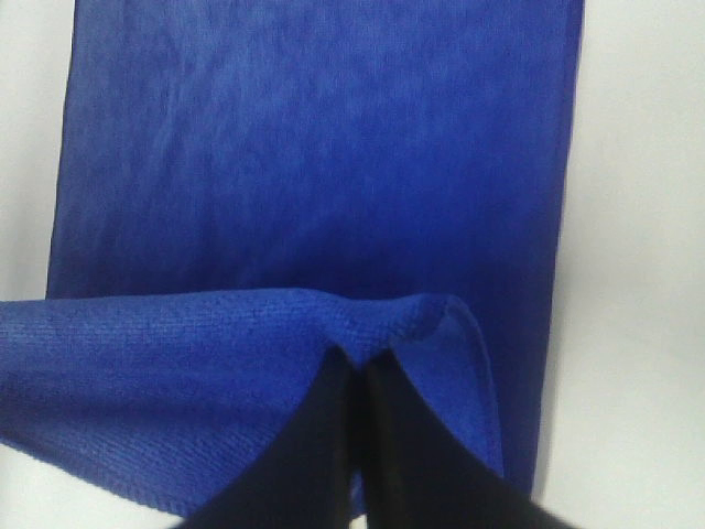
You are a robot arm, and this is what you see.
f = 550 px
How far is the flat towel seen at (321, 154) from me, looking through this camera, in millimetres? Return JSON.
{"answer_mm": 262}
